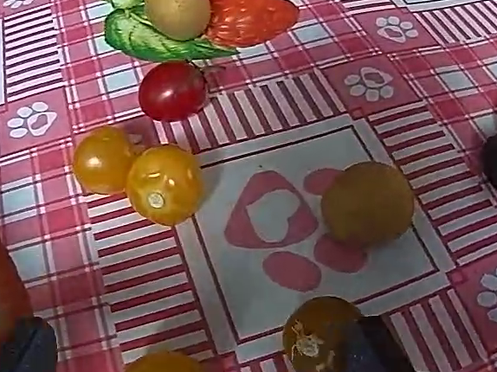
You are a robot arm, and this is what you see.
Is the width of the yellow cherry tomato seen at (163, 182) smaller than 1 cm? Write 1 for yes and 0 for no.
0
Is a finger opening of 1 cm too small for the red tomato seen at (173, 92)? Write 1 for yes and 0 for no.
1
Which way does the yellow cherry tomato seen at (163, 182) have to go in the picture to reach the red tomato seen at (173, 92)? Up or down?
Up
For horizontal centring in the photo, must the yellow cherry tomato seen at (163, 182) travel left or right?
Right
